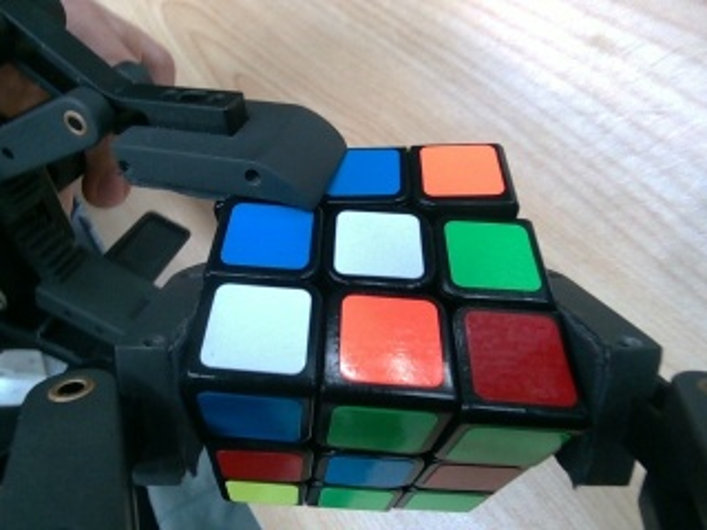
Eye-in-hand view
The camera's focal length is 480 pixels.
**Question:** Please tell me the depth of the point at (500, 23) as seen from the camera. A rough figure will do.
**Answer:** 18 cm

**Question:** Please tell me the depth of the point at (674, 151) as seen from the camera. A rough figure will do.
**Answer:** 15 cm

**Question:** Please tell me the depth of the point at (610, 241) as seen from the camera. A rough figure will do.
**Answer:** 15 cm

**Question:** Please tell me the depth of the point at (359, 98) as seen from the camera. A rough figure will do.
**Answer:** 20 cm

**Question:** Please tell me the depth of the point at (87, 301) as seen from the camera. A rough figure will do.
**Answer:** 13 cm

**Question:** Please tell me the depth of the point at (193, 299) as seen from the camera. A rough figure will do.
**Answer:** 8 cm

